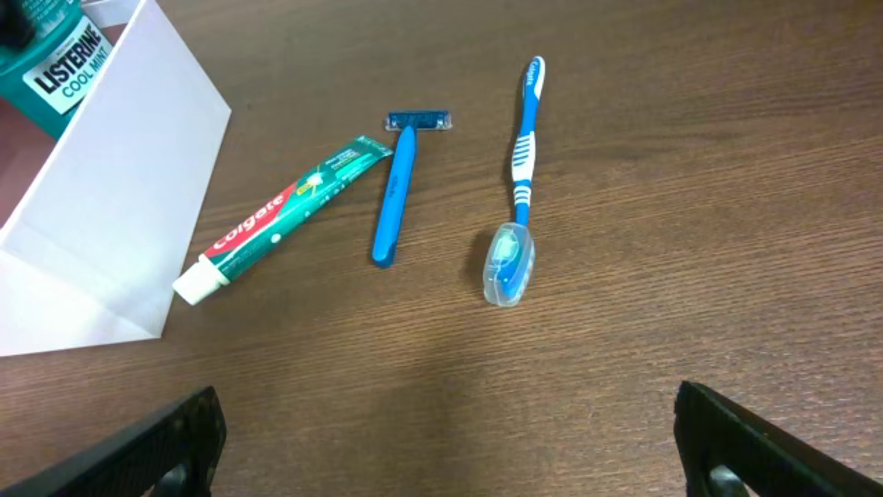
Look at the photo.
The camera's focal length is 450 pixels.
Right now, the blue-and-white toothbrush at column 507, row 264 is 12 cm from the gripper tips.
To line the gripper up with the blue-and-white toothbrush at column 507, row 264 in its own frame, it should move 3 cm to the right and 2 cm down.
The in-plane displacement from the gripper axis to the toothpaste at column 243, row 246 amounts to 11 cm to the left and 3 cm down.
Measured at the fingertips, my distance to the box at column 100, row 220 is 21 cm.
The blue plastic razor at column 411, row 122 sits 23 cm from the gripper's fingertips.
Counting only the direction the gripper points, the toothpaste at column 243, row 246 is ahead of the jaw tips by 15 cm.
